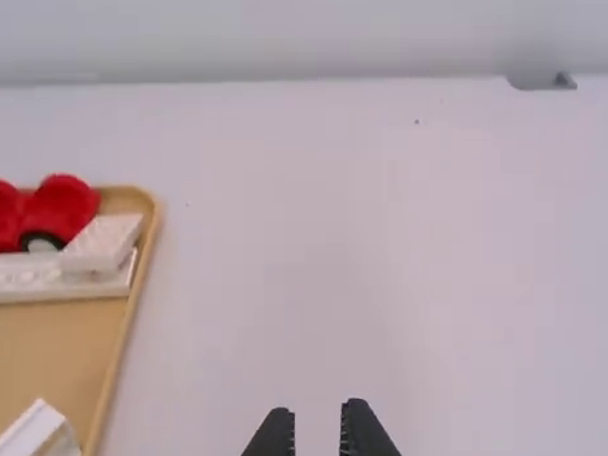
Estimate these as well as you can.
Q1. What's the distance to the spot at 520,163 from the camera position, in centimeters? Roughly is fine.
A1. I'd estimate 41 centimeters.

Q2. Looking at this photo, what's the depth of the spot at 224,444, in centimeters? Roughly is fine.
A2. Roughly 24 centimeters from the viewpoint.

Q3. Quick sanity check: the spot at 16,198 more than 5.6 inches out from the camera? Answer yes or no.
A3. yes

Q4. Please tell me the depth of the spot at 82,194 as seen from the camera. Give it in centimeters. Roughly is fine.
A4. About 34 centimeters from the camera.

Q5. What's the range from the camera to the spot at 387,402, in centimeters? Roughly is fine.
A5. Estimated at 25 centimeters.

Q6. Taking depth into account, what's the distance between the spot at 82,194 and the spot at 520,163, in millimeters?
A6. Somewhere around 330 millimeters.

